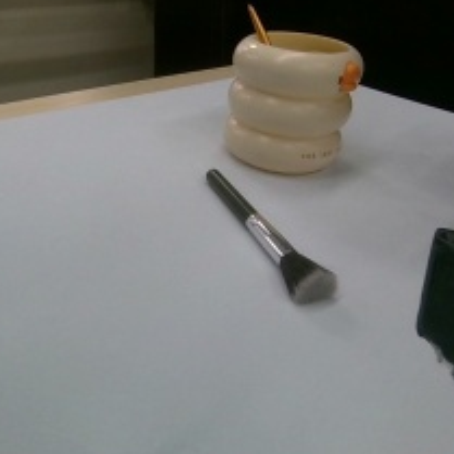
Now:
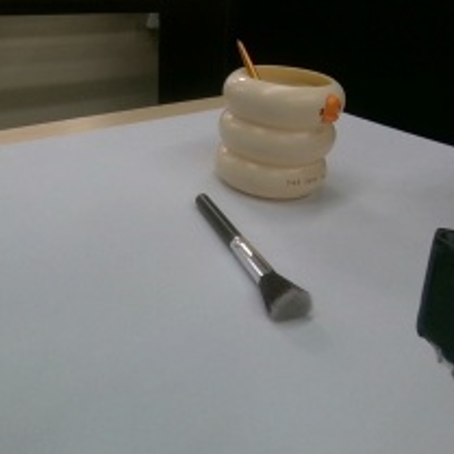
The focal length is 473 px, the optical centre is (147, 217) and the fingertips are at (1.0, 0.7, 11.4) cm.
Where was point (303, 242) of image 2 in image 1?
[321, 218]
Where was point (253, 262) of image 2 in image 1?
[272, 241]
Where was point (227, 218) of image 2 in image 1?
[241, 195]
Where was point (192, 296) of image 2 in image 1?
[209, 279]
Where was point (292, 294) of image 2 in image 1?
[317, 275]
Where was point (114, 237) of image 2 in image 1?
[122, 218]
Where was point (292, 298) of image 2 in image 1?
[317, 280]
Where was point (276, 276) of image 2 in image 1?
[299, 257]
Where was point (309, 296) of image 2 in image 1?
[335, 277]
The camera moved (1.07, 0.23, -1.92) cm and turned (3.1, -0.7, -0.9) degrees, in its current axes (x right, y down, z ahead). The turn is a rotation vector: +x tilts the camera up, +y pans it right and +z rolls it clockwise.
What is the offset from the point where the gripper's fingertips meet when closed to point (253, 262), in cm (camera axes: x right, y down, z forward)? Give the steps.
In image 1: (272, 241)
Lens distortion: small
With the camera's turn undone = (272, 241) rotated by (-3.1, 0.7, 0.9) degrees = (278, 269)
Disparity in x = 278 − 253 = 25 px
Pixels from centre = 278 − 147 = 131 px
Depth = (focal length × move right − pixels from centre × move ahead) ÷ disparity = (473 × 1.07 − 131 × (-1.92)) ÷ 25 = (506.11 − (-251.52)) ÷ 25 = 757.63 ÷ 25 = 30.3 cm
Right of the camera = (x − centre x) × depth ÷ focal length = (253 − 147) × 30.3 ÷ 473 = 6.8 cm
Down from the camera = (y − centre y) × depth ÷ focal length = (262 − 217) × 30.3 ÷ 473 = 2.9 cm
Offset = (right, down, depth) − fingertips = (6.8, 2.9, 30.3) − (1.0, 0.7, 11.4) = (5.8, 2.2, 18.9) cm
Between the fingers? no
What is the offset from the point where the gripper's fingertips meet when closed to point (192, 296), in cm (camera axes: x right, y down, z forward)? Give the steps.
In image 1: (209, 279)
Lens distortion: small
With the camera's turn undone = (209, 279) rotated by (-3.1, 0.7, 0.9) degrees = (214, 306)
Disparity in x = 214 − 192 = 22 px
Pixels from centre = 214 − 147 = 67 px
Depth = (focal length × move right − pixels from centre × move ahead) ÷ disparity = (473 × 1.07 − 67 × (-1.92)) ÷ 22 = (506.11 − (-128.64)) ÷ 22 = 634.75 ÷ 22 = 28.9 cm
Right of the camera = (x − centre x) × depth ÷ focal length = (192 − 147) × 28.9 ÷ 473 = 2.7 cm
Down from the camera = (y − centre y) × depth ÷ focal length = (296 − 217) × 28.9 ÷ 473 = 4.8 cm
Offset = (right, down, depth) − fingertips = (2.7, 4.8, 28.9) − (1.0, 0.7, 11.4) = (1.7, 4.1, 17.5) cm
Between the fingers? no
